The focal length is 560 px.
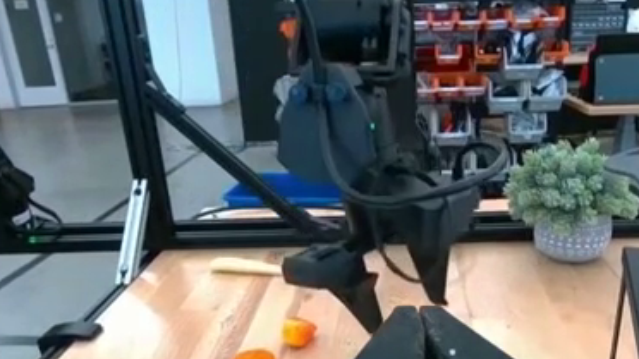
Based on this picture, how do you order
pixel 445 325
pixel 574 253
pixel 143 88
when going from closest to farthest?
pixel 445 325 → pixel 574 253 → pixel 143 88

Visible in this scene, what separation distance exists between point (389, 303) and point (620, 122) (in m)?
2.031

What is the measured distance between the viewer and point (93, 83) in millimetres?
5425

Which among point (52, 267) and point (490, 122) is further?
point (52, 267)

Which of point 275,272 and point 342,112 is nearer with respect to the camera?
point 342,112

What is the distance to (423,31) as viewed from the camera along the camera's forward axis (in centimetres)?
229.7

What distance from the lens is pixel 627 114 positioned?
2088 mm

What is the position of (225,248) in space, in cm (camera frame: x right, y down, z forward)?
(-13.3, 10.0, 80.6)

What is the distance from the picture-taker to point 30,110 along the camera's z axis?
5634mm

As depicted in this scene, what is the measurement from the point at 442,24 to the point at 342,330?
191.8 cm

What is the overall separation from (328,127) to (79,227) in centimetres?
66.4

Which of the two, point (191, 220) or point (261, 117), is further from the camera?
point (261, 117)

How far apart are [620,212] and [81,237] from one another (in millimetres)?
747

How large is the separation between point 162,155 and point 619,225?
2.084 ft

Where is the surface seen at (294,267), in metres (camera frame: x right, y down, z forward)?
(-0.018, 0.066, 0.412)

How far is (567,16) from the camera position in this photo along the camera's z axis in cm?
221.5

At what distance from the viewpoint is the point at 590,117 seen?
2.204 meters

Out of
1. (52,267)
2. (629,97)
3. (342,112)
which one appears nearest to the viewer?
(342,112)

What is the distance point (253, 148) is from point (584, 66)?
2.928 m

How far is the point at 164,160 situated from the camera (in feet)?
2.636

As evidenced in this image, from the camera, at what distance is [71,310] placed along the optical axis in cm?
250.8

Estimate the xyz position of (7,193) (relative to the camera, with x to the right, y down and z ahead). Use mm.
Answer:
(-451, 22, 840)

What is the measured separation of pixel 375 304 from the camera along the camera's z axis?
42.9 centimetres
